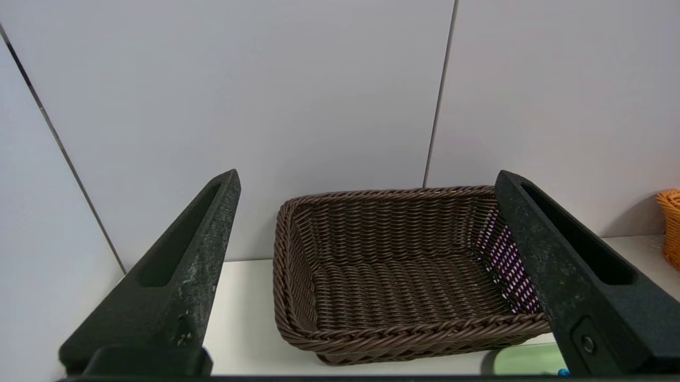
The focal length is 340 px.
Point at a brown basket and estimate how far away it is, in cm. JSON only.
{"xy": [402, 284], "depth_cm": 43.3}
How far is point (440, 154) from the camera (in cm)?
41.7
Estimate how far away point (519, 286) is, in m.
0.403
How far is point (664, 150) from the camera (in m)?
0.441
